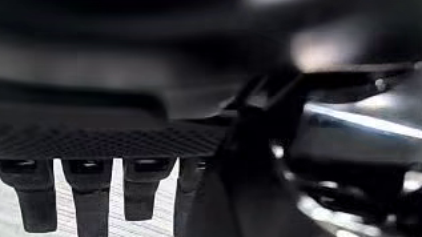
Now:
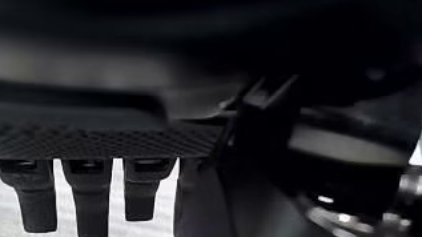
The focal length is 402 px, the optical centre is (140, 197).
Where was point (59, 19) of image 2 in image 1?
on the gripper
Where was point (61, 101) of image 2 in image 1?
on the gripper
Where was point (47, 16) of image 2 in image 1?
on the gripper
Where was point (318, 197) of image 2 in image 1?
on the gripper
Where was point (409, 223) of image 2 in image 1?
on the gripper
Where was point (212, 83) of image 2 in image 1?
on the gripper
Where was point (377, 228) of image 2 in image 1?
on the gripper
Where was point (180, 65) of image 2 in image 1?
on the gripper
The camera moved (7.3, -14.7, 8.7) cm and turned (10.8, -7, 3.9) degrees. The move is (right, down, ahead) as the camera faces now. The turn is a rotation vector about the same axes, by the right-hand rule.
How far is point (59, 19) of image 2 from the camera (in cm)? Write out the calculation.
Same point in image 1: it moves with the camera, so can't triangulate
Depth ≈ 5.4 cm
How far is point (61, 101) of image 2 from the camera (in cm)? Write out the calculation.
Same point in image 1: it moves with the camera, so can't triangulate
Depth ≈ 6.6 cm
